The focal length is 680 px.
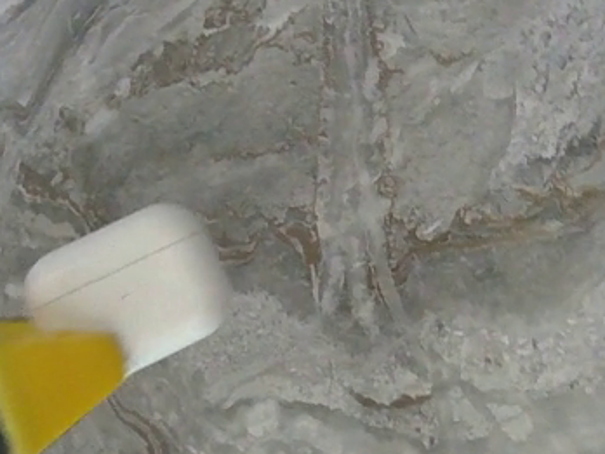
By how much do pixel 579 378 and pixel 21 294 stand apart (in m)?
0.405

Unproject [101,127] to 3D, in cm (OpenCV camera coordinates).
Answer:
(-13.0, -6.4, 43.7)

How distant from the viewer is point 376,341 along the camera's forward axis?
0.906 feet

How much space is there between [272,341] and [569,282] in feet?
0.465

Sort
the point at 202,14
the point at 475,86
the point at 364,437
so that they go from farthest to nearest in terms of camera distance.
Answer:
the point at 202,14 → the point at 364,437 → the point at 475,86

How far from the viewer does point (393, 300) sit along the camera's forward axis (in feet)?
0.895

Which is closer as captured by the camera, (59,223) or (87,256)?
(87,256)

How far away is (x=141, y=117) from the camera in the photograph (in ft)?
1.334

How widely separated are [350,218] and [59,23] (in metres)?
0.313

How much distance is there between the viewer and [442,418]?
25.3 centimetres

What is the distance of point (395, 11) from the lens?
28.4cm

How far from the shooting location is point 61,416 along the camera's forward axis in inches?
7.16

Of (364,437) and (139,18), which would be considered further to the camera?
(139,18)

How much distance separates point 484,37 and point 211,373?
20.5 cm

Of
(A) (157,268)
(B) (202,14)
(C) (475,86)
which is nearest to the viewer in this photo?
(A) (157,268)

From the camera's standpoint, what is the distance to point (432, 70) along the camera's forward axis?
0.269 m

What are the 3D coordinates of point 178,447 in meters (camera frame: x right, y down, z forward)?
(-0.066, 0.118, 0.357)

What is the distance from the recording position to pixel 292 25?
1.068 feet

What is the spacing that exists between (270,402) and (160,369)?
0.086 metres

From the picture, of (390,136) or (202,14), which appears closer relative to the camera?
(390,136)

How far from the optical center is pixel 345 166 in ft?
0.971

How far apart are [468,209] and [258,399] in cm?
13.8

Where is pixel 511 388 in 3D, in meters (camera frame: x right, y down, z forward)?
(0.073, 0.056, 0.236)
